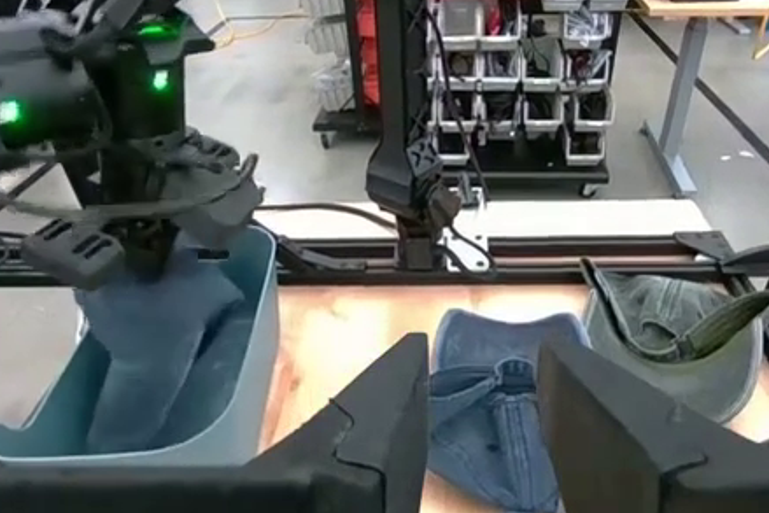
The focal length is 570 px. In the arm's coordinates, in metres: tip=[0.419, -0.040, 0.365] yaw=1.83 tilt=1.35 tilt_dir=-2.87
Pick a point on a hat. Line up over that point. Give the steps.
Hat: at (162, 359)
Where the gripper would land: below the image
Gap right in the image ≈ -0.239 m
Gap up in the image ≈ 0.256 m
Image right, in the arm's axes = (cos(yaw), sin(yaw)) = (cos(1.83), sin(1.83)) = (-0.256, 0.967)
Image up, in the arm's axes = (-sin(yaw), cos(yaw)) = (-0.967, -0.256)
Move = gap right · image right + gap up · image up = -0.239 · (-0.256, 0.967) + 0.256 · (-0.967, -0.256) = (-0.186, -0.297) m
Target = tip + move = (0.419, -0.040) + (-0.186, -0.297) = (0.233, -0.337) m
Distance to move = √((-0.186)² + (-0.297)²) = 0.350 m
Lined up before the move (within 0.02 m)? 0.350 ≥ 0.02, so no
